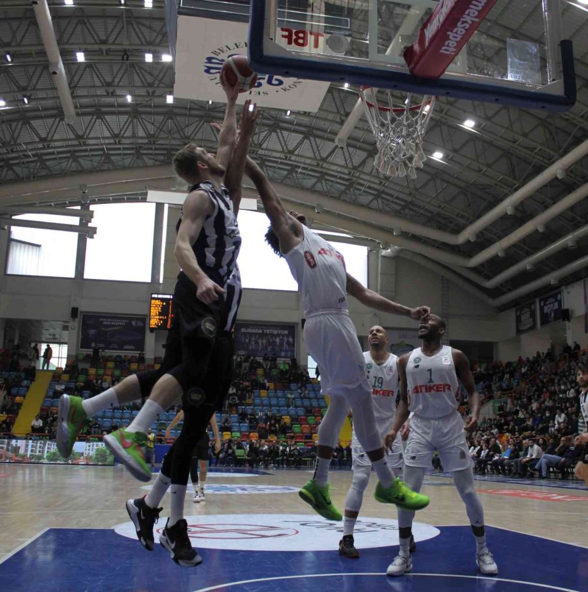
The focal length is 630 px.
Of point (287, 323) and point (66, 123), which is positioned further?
point (287, 323)

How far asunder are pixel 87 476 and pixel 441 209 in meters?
19.3

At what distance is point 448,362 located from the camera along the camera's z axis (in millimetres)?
4996

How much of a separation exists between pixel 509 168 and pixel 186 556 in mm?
23920

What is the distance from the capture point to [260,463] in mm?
22125

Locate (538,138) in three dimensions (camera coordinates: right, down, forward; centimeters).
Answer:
(841, -544, 2170)

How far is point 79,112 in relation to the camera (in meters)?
24.2

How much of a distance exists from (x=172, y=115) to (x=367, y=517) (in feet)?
70.5

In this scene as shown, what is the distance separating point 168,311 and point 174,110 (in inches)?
317

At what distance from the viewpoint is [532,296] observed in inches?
1262

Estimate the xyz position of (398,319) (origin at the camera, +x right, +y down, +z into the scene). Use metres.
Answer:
(5.61, 1.24, 33.69)

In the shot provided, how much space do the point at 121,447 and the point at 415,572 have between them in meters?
2.44

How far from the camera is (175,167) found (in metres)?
3.58

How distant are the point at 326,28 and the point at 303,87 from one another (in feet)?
26.9

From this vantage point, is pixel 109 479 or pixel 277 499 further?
pixel 109 479

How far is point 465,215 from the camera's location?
27.4 m

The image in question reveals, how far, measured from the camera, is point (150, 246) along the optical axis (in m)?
32.2

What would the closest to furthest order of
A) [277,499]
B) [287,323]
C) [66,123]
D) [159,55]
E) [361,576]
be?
[361,576] → [277,499] → [159,55] → [66,123] → [287,323]

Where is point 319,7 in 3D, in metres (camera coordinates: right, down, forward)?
(0.19, -2.21, 4.83)

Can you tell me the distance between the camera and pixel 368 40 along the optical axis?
15.8 ft

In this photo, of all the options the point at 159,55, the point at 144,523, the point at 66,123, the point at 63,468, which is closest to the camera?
the point at 144,523

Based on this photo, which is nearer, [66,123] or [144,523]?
[144,523]

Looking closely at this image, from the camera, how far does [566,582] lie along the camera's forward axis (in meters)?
3.87
